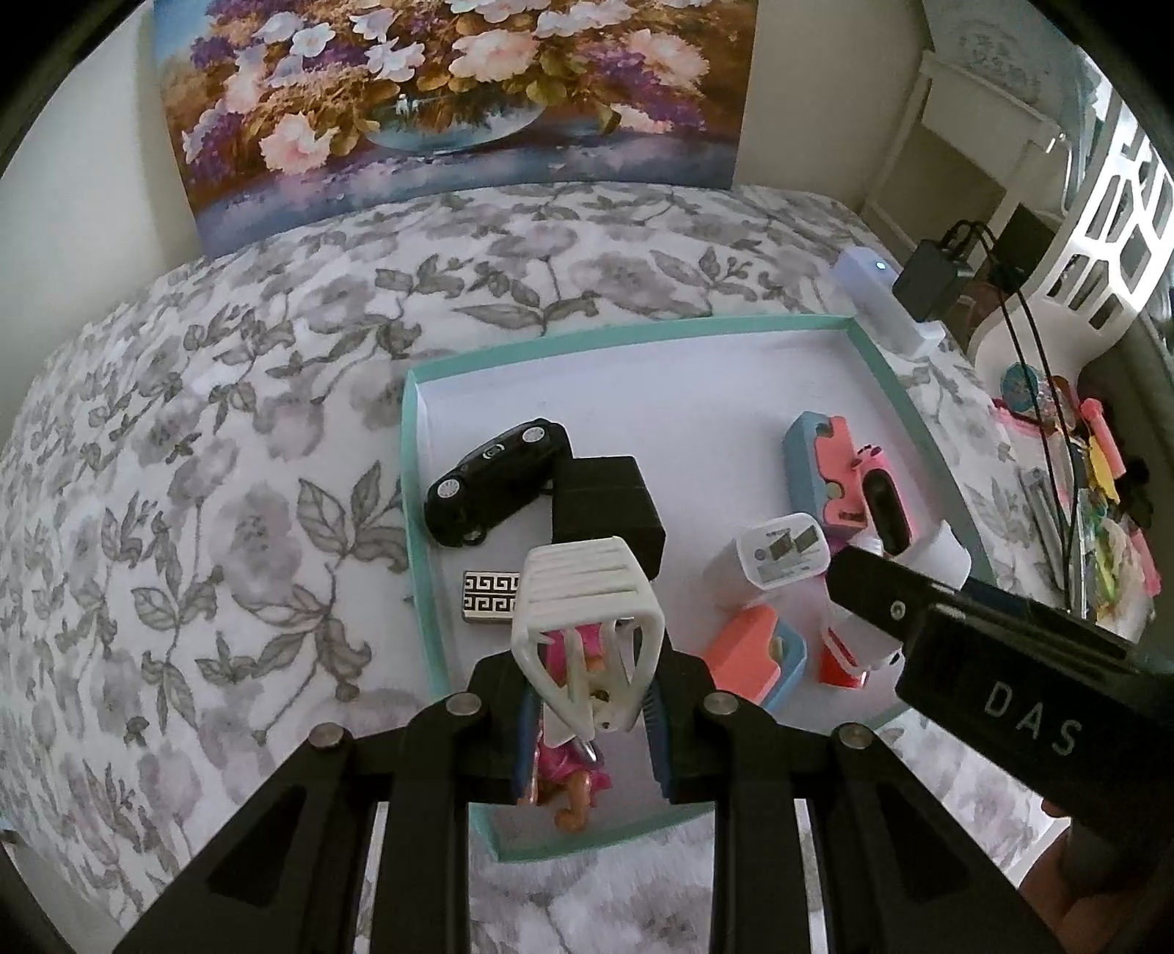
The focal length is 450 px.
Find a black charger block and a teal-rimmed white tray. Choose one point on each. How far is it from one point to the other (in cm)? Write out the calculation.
Black charger block: pixel (609, 508), depth ≈ 17.4 cm
Teal-rimmed white tray: pixel (423, 514), depth ≈ 19.5 cm
Offset across the image ≈ 8.3 cm
Depth offset = 19.5 − 17.4 = 2.1 cm
Distance = √(offset across the image² + depth offset²) = √(8.3² + 2.1²) = 8.6 cm
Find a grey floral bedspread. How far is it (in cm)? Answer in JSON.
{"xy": [219, 476], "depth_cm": 21.4}
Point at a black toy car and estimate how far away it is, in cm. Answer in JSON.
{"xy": [499, 476], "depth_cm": 18.9}
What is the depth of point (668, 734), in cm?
7.3
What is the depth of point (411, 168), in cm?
32.1
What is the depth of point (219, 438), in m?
0.225
